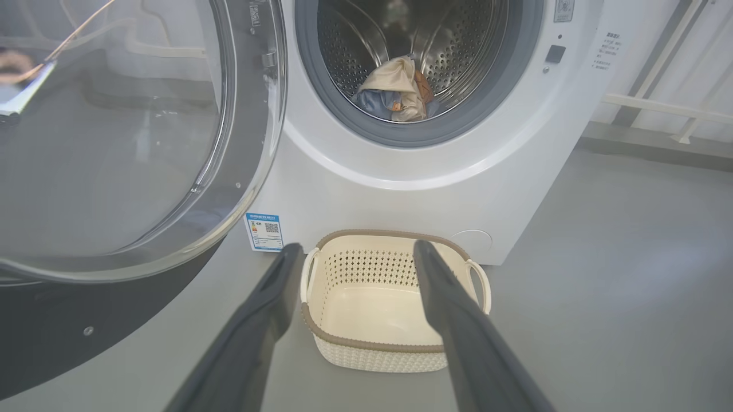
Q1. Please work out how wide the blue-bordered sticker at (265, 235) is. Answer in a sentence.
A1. The blue-bordered sticker at (265, 235) is roughly 6.7 cm across.

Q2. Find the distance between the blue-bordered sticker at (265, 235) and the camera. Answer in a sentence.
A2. The distance from the camera to the blue-bordered sticker at (265, 235) is 57.7 cm.

